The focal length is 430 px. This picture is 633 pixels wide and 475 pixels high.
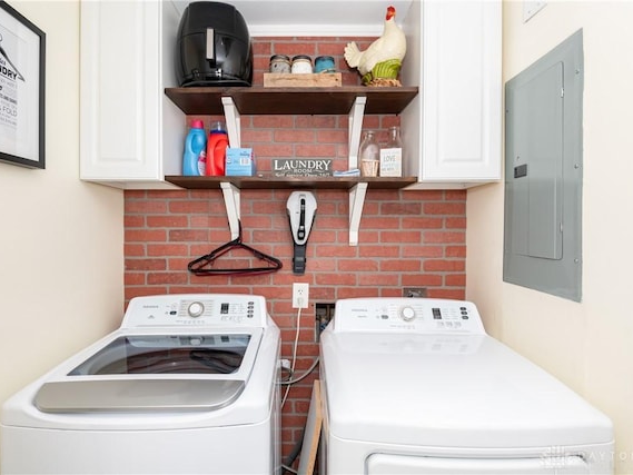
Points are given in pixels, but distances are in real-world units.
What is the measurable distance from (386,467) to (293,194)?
1.32 meters

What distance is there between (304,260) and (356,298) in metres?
0.32

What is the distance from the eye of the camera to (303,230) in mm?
2054

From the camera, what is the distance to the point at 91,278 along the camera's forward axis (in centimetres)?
179

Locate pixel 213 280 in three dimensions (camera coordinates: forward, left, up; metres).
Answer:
(2.14, 0.52, -0.22)

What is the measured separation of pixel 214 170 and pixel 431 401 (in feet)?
4.33

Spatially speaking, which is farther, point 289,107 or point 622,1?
point 289,107

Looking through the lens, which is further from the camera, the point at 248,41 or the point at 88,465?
the point at 248,41

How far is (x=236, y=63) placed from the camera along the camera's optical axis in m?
1.72

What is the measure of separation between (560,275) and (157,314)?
1547 mm

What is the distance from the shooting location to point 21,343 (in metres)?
1.34

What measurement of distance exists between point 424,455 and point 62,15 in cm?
188

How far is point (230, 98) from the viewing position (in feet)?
5.96

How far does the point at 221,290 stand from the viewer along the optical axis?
2134 mm

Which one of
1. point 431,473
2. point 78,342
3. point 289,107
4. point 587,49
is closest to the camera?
point 431,473

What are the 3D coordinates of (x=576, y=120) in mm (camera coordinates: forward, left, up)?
(1268, -763, 343)

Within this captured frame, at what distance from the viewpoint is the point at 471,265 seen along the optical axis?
6.91 feet

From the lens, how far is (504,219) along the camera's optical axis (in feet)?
5.65

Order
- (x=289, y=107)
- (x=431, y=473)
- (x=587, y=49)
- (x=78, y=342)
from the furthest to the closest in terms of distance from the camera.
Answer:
(x=289, y=107) > (x=78, y=342) > (x=587, y=49) > (x=431, y=473)

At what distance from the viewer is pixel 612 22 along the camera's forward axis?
1.13 meters

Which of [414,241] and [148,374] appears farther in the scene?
[414,241]

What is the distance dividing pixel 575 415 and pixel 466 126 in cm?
107

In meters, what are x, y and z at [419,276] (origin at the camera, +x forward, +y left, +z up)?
(2.15, -0.52, -0.20)
